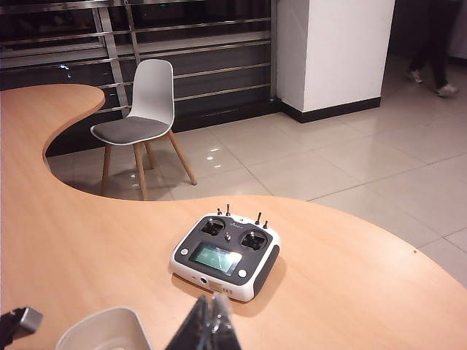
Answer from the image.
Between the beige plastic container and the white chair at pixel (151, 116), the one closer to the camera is the beige plastic container.
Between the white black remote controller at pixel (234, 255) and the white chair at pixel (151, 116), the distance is 181.1 cm.
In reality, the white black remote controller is 16.9 cm wide.
